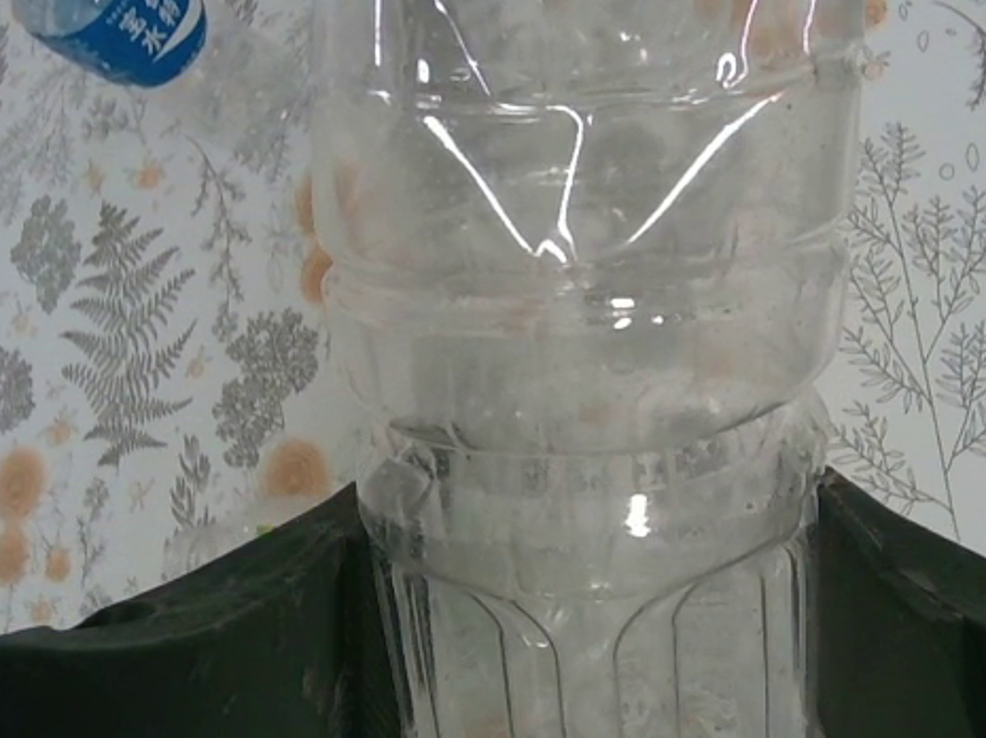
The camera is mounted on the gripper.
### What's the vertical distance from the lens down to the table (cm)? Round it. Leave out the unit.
35

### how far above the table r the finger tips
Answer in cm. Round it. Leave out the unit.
20

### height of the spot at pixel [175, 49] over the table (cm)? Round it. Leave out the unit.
8

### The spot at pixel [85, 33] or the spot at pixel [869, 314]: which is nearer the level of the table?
spot at pixel [869, 314]

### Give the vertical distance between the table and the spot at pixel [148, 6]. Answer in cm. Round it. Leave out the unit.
10

